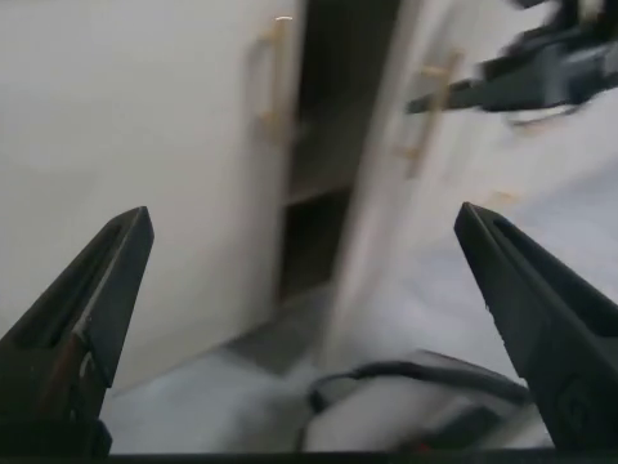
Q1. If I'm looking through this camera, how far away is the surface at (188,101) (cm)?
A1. 39.9 cm

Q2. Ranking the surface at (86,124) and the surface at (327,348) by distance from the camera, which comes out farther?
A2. The surface at (327,348)

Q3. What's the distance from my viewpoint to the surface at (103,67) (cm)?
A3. 33.5 cm

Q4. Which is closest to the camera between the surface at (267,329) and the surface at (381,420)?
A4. The surface at (381,420)

